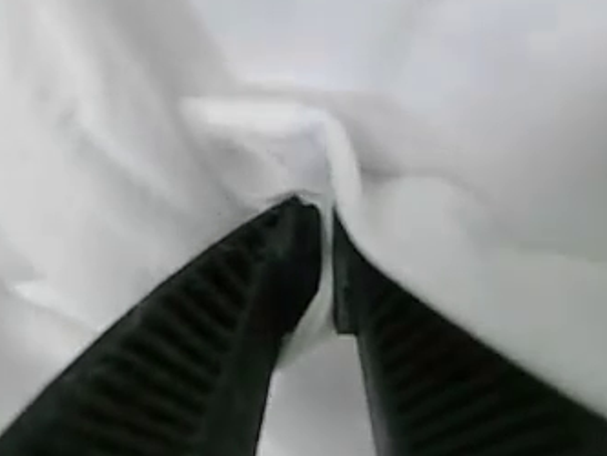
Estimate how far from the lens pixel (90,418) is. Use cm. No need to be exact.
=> Looks like 10 cm.
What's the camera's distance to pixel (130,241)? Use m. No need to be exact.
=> Looks like 0.14 m.
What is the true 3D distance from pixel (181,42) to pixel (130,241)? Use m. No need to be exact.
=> About 0.03 m.
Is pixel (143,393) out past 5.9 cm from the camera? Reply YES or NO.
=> YES
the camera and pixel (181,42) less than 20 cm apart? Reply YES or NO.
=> YES
